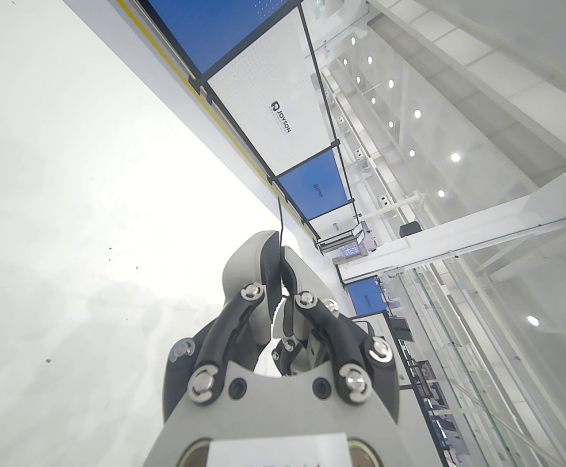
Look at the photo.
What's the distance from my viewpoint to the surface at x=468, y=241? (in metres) Close to 3.488 metres.
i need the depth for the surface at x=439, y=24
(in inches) That's 140.2 inches.
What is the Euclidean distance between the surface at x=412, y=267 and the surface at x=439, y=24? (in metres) ~4.640 metres
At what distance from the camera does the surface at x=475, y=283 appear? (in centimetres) 418.3 centimetres from the camera.
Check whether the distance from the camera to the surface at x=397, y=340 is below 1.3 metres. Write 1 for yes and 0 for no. 1
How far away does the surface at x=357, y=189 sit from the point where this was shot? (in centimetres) That's 546.2 centimetres.
